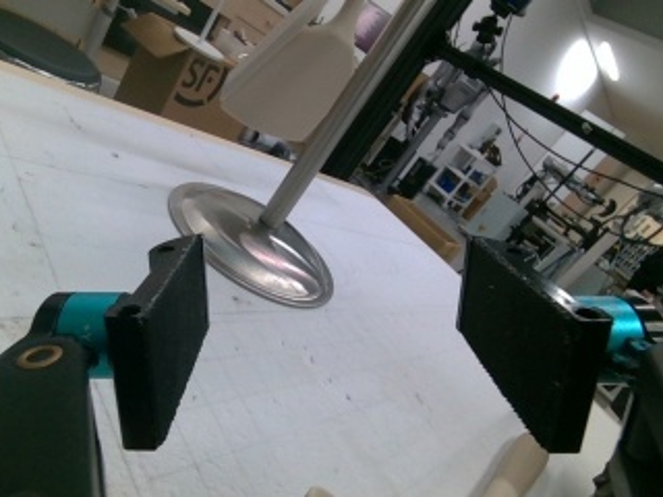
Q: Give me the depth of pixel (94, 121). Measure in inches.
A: Estimated at 13.7 in.
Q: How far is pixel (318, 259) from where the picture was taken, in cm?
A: 39.0 cm or so.
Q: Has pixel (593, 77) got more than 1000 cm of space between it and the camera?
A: no
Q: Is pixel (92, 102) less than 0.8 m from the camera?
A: yes
